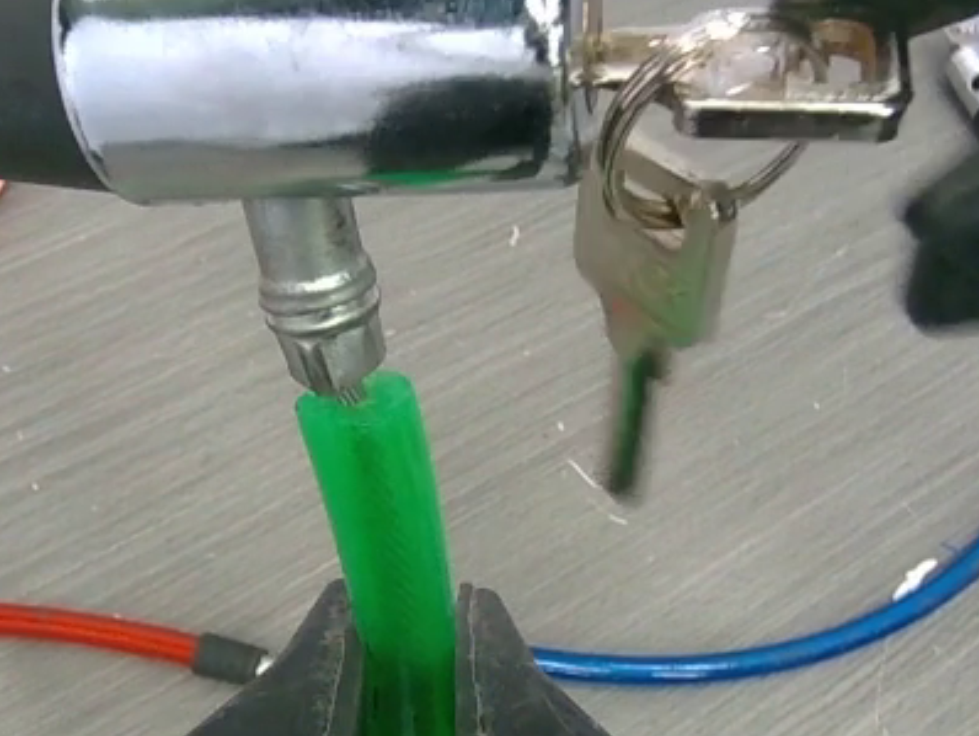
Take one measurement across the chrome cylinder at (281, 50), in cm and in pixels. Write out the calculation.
True size ≈ 3.9 cm
Edges: (58, 59), (577, 40)
Apparent size = sqrt((577 - 58)^2 + (59 - 40)^2) = 519 px
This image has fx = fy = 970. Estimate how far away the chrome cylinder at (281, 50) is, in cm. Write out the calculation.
Depth = focal length * true size / apparent size = 970 * 3.9 / 519 = 7.3 cm
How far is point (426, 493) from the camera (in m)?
0.103
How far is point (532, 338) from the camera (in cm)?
46.1
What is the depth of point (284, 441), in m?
0.426
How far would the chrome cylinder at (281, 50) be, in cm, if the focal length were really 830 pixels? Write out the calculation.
Depth = focal length * true size / apparent size = 830 * 3.9 / 519 = 6.2 cm
